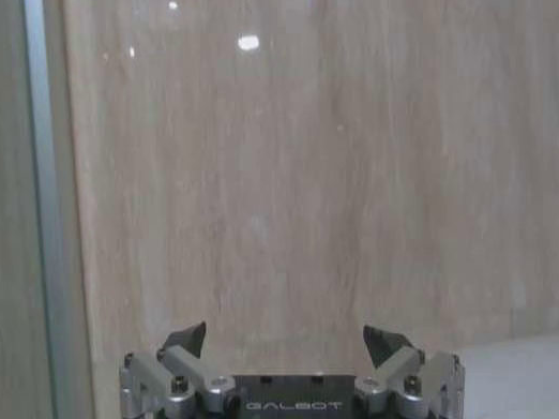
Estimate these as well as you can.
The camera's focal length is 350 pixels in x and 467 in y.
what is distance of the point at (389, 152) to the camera Close to 51.1 centimeters.
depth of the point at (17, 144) Roughly 56.4 centimeters.
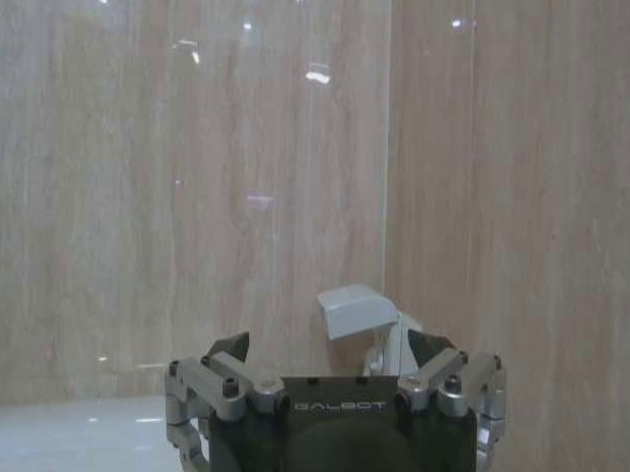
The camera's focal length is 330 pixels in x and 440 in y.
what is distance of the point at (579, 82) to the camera Close to 27.0 centimeters.
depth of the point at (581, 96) Roughly 26.8 centimeters.
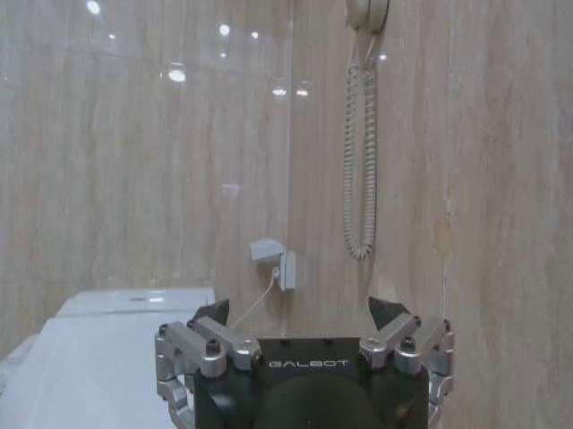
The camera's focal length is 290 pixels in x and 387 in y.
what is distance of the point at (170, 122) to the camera Close to 102.6 centimeters.
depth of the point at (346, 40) Roughly 62.0 centimeters.
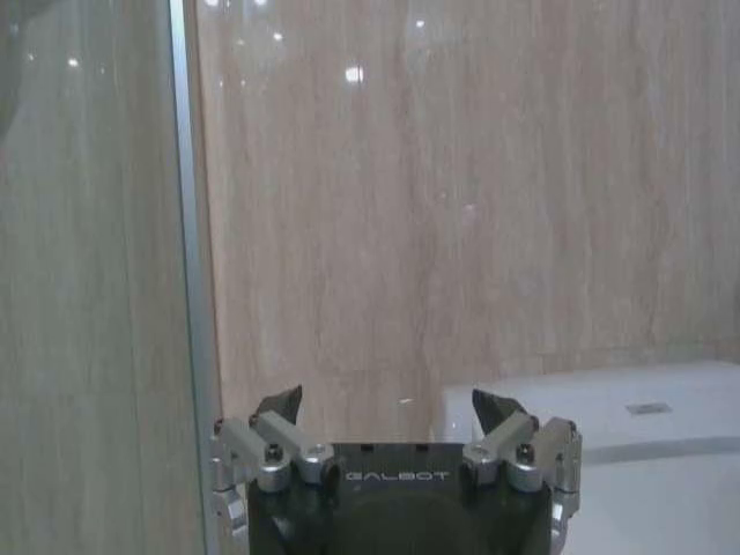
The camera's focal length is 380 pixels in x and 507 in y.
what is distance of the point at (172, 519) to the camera Close to 59.3 centimeters.
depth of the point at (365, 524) Roughly 11.0 centimeters.
